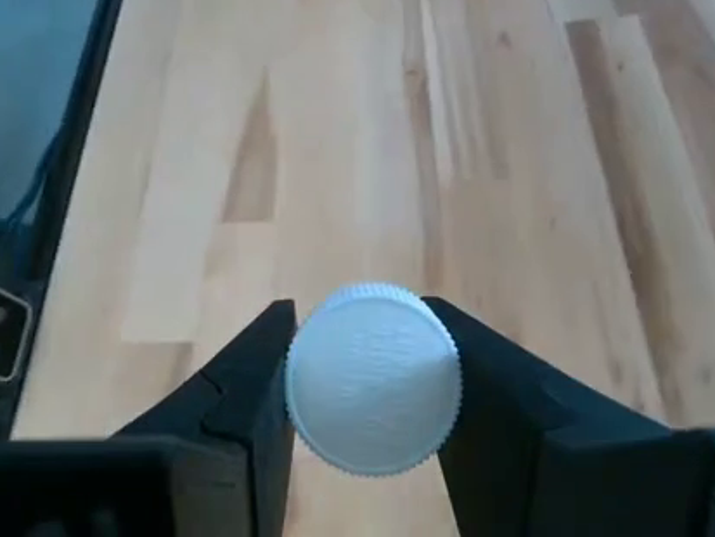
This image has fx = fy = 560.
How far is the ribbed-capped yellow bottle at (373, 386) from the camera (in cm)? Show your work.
Real size ≈ 2.8 cm
Edges: (373, 283), (373, 475)
Size in the image = 475 - 283 = 192 px
Distance = focal length × real size / size in the image = 560 × 2.8 / 192 = 8.2 cm
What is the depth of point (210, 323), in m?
0.298
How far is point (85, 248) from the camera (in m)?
0.332
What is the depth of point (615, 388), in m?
0.251
